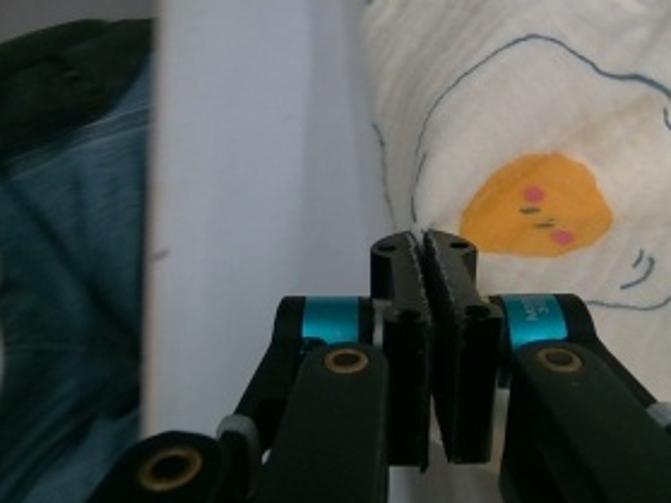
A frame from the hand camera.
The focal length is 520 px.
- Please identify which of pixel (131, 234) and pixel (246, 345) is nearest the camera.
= pixel (246, 345)
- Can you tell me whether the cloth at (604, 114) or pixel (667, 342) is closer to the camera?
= pixel (667, 342)
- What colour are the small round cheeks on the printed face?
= Pink
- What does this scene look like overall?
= A black gripper with teal bands reaches in from the bottom of the view, over a pale flat surface. To the right lies a light fabric printed with a cartoon fried egg that has a little face. On the left, beyond the edge of the surface, there is dark blue fabric with something darker above it.
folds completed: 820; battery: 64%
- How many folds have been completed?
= 820 folds have been completed.
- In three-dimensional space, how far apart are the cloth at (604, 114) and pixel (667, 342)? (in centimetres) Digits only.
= 6.2
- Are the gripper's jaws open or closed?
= The gripper's jaws are closed.
